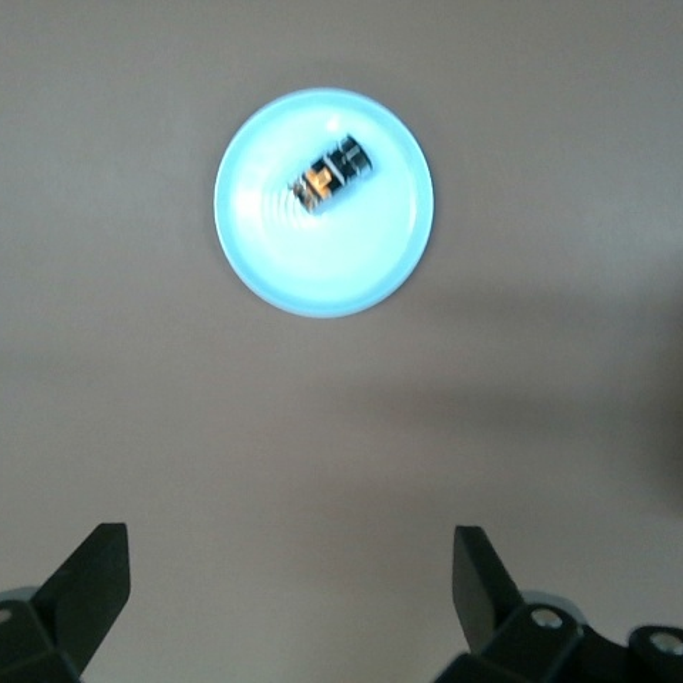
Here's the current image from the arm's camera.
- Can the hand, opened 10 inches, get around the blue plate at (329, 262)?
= Yes.
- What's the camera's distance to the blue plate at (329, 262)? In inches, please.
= 19.2
